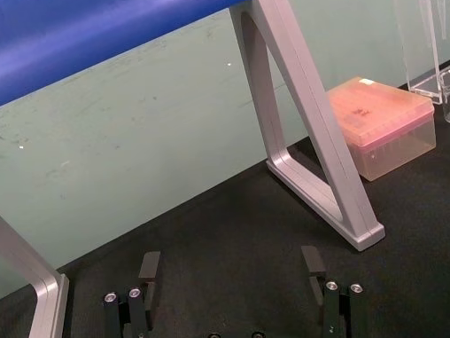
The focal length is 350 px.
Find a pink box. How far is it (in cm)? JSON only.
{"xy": [384, 123], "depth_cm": 29.6}
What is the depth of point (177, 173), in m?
0.71
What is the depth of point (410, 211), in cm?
27.8
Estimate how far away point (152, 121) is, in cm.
66.2
